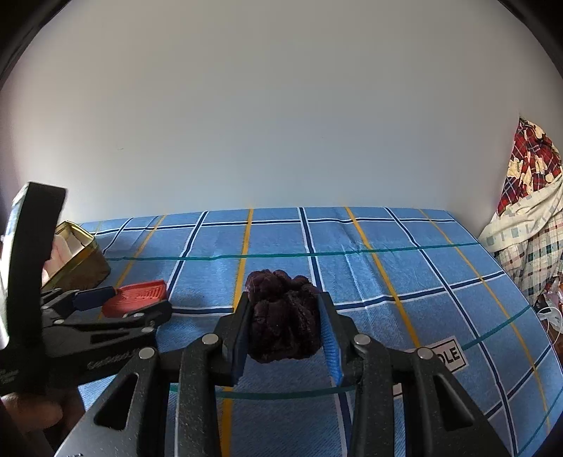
<question>Who's farther from the camera here, the dark purple fuzzy ball at (282, 313) or the point at (167, 338)?</question>
<answer>The point at (167, 338)</answer>
<question>Which object lies further away from the lens, the point at (364, 123) or the white label at (447, 355)?</question>
<answer>The point at (364, 123)</answer>
<question>How far back from the lens is the point at (342, 197), in inches?</question>
<answer>12.9 in</answer>
